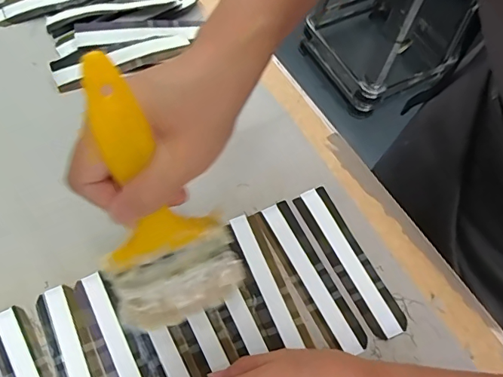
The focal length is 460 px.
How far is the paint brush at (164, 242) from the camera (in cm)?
26.5
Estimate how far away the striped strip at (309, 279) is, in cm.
38.5
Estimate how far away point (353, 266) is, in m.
0.392
